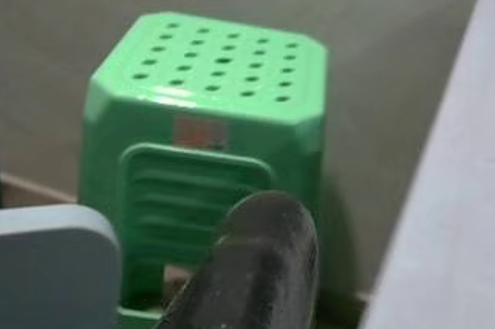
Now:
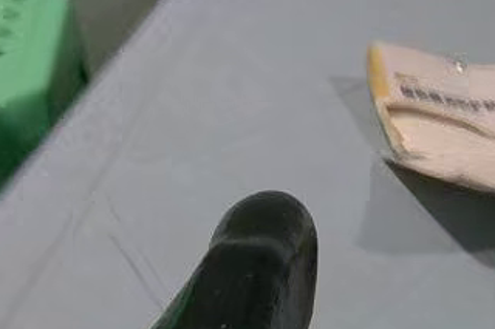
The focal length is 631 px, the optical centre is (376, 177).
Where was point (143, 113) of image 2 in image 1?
[473, 131]
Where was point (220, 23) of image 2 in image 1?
out of view
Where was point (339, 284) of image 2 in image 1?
out of view
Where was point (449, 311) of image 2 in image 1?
out of view
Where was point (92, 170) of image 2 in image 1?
[456, 159]
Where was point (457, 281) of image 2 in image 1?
out of view
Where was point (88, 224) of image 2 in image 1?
[467, 189]
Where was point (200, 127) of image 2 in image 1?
out of view
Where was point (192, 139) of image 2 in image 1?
out of view
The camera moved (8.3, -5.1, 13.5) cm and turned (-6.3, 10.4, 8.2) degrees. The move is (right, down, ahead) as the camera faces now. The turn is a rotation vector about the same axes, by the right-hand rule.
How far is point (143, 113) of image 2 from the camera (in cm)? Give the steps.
In image 1: (473, 131)
Lens distortion: small
With the camera's turn undone = (473, 131) rotated by (6.3, -10.4, -8.2) degrees = (346, 56)
Disparity in x = 346 − 143 = 203 px
Pixels from centre = 346 − 376 = -30 px
Depth = (focal length × move right − pixels from centre × move ahead) / disparity = (631 × 8.3 − (-30) × 13.5) / 203 = (5237.3 − (-405)) / 203 = 5642.3 / 203 = 27.8 cm
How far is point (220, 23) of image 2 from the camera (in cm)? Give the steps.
In image 1: out of view, so can't triangulate
Estimated depth ≈ 36.9 cm
